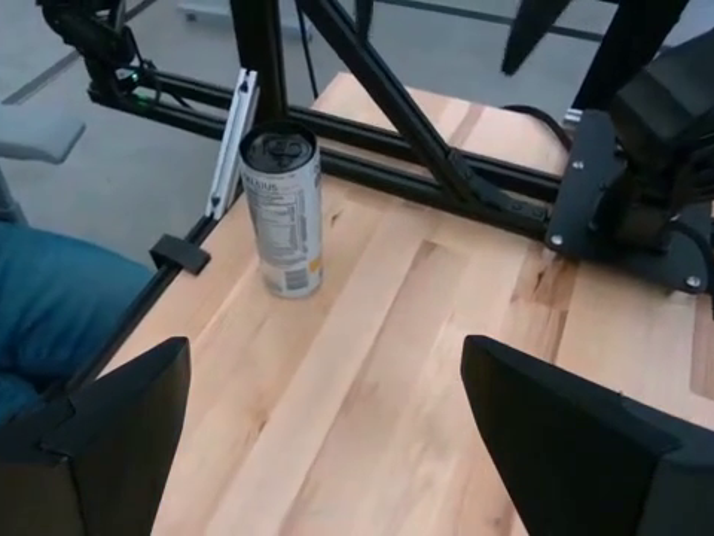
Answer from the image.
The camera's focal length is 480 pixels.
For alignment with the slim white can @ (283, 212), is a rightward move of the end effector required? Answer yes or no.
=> no
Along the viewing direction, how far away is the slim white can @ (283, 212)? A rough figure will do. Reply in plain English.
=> The camera is 34 cm from the slim white can @ (283, 212).
